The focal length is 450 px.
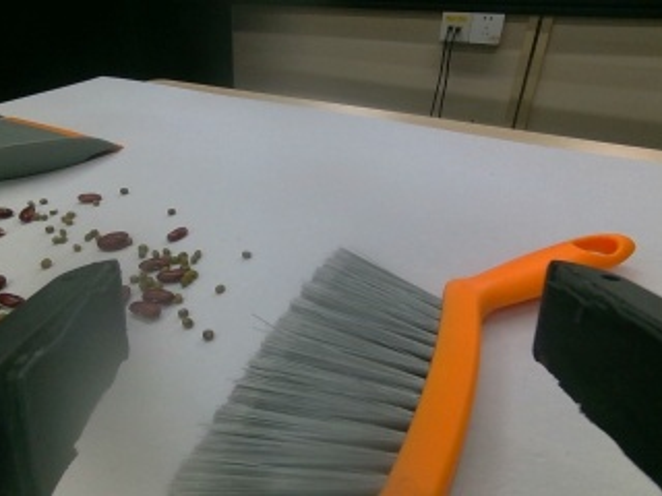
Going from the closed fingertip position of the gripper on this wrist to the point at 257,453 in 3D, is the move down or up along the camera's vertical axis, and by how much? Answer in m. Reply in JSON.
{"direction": "down", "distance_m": 0.063}

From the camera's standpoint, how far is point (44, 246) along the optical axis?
9.82 inches

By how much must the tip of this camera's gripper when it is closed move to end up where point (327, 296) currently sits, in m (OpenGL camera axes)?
(0.000, -0.018, -0.109)

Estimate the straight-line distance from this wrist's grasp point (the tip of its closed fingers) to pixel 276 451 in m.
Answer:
0.07

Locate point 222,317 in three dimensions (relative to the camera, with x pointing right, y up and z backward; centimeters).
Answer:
(-5.1, -3.2, -20.6)

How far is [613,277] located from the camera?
0.08 meters

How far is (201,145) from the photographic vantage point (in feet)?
1.30

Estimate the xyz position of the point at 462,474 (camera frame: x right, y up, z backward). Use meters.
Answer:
(0.042, -0.074, -0.150)

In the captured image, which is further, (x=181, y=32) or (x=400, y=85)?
(x=400, y=85)

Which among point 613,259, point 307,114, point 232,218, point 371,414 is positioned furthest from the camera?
point 307,114

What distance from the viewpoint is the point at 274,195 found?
314mm

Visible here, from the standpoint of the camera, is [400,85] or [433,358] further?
[400,85]

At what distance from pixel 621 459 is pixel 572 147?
1.205 feet

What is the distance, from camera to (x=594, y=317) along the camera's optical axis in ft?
0.24

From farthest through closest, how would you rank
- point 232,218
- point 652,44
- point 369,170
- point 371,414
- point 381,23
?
point 381,23 > point 652,44 > point 369,170 > point 232,218 > point 371,414

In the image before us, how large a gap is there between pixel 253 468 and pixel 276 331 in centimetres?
6.4

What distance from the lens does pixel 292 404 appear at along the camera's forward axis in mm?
167

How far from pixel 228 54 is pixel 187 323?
1.37 metres

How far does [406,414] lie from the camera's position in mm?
166

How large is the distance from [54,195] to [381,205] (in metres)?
0.23

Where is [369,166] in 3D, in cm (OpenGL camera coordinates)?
(3.0, 6.5, -36.2)

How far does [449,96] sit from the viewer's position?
1.46 metres

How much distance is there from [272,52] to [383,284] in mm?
1597

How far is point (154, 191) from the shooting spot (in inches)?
12.47

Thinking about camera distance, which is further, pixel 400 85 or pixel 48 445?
pixel 400 85

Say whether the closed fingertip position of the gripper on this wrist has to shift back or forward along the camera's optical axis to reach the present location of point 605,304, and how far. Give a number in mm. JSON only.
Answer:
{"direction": "back", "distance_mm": 40}
